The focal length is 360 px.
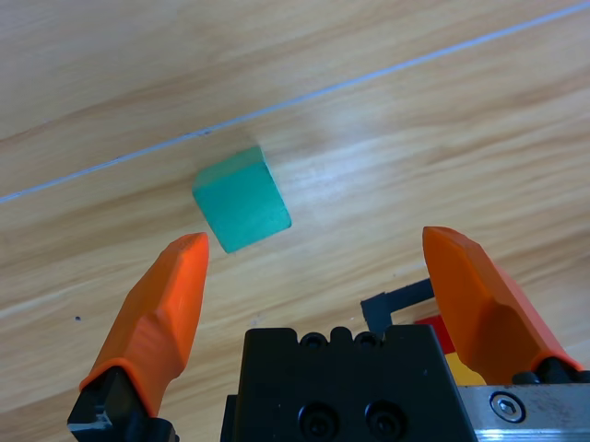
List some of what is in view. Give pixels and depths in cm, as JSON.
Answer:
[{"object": "green cube", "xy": [242, 199], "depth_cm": 18.7}]

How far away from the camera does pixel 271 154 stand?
22.1cm

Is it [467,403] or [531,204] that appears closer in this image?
[467,403]

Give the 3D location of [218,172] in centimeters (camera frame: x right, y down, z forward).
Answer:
(-4.0, -2.7, 19.4)

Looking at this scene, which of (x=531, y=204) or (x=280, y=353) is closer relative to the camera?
(x=280, y=353)

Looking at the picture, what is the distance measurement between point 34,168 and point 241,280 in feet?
0.461

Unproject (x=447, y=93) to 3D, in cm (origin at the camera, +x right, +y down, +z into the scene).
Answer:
(9.5, -8.1, 22.3)

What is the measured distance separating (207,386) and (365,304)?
0.140 meters

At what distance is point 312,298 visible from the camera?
10.54 inches

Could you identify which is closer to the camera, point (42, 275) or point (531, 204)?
point (42, 275)

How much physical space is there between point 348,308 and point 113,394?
0.718ft

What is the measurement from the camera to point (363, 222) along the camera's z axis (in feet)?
0.818

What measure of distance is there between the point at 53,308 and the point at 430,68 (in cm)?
28.4

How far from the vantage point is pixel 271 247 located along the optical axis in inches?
9.68

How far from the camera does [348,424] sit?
61 mm

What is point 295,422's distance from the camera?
0.203ft

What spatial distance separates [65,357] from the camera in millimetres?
255

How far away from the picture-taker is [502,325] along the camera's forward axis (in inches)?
3.73
